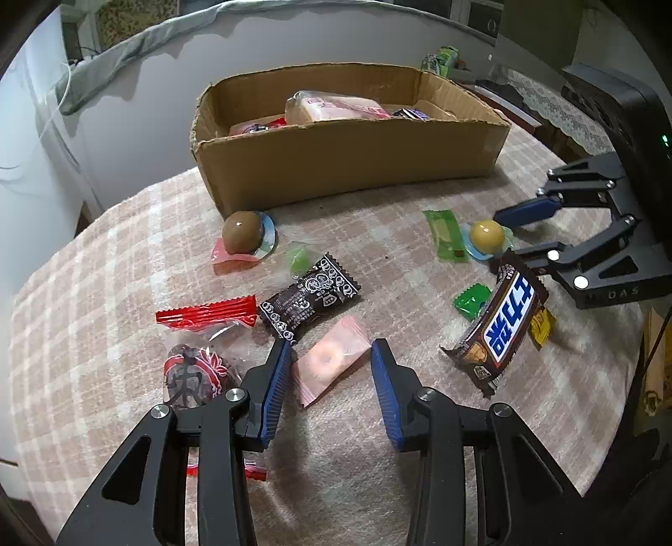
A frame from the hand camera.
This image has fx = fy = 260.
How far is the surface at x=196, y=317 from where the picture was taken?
around 0.113 m
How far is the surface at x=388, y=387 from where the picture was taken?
around 0.087 m
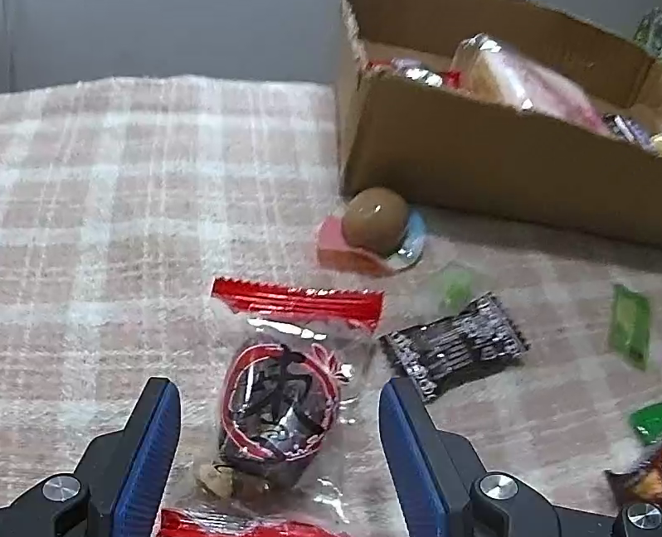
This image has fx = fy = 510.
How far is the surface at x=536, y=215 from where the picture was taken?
around 0.235 m
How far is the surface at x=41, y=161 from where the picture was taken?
around 0.206 m
